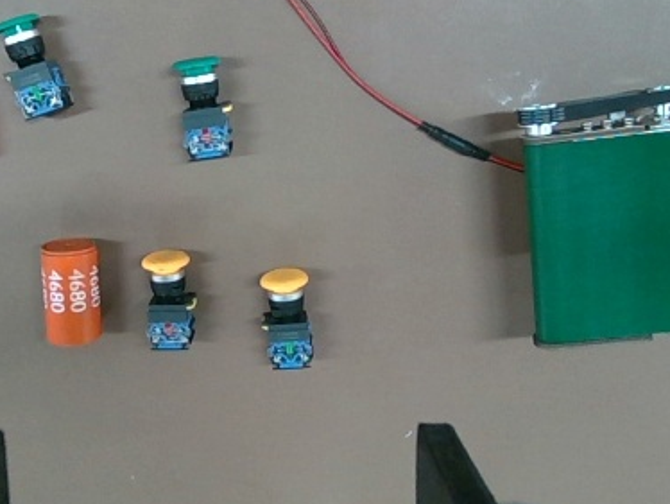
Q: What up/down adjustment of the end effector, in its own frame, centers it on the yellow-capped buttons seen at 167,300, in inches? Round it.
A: 3 down
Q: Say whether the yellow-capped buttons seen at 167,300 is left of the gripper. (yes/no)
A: Yes
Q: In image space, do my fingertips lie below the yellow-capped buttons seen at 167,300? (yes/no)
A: Yes
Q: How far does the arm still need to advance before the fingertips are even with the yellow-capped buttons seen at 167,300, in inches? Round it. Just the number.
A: 16
